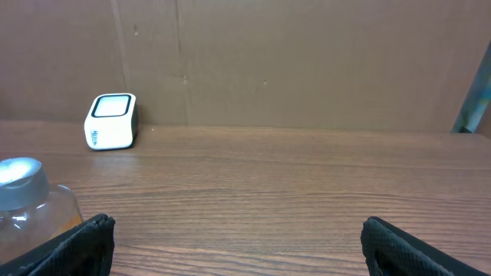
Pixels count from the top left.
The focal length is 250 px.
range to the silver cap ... 6.5 inches.
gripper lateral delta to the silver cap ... 5.8 inches left.
